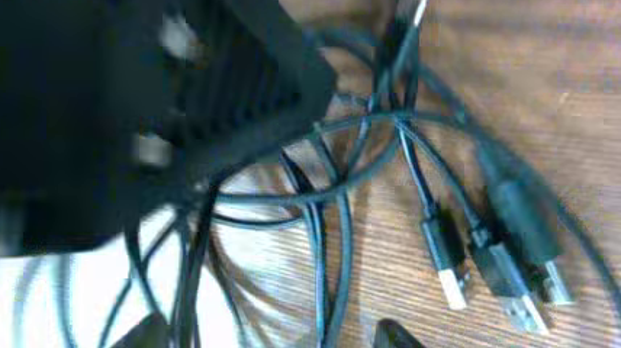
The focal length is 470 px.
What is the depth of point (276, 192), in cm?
18.8
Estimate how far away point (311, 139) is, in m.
0.177
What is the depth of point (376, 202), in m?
0.168
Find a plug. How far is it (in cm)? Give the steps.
Pixel: (496, 263)
Edges: (476, 228), (536, 332)
Size in the image = sqrt((536 - 476)^2 + (332 - 228)^2) = 120 px
Physical size ≈ 3.7 cm
Depth = focal length * physical size / size in the image = 470 * 3.7 / 120 = 14.5 cm
